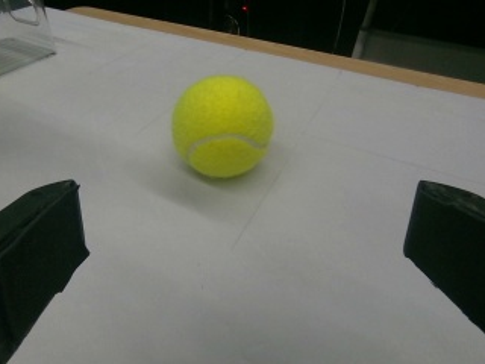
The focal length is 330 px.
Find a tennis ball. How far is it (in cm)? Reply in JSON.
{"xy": [222, 116], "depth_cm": 18.8}
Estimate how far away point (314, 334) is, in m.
0.151
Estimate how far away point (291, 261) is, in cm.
18.1
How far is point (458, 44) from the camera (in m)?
1.246
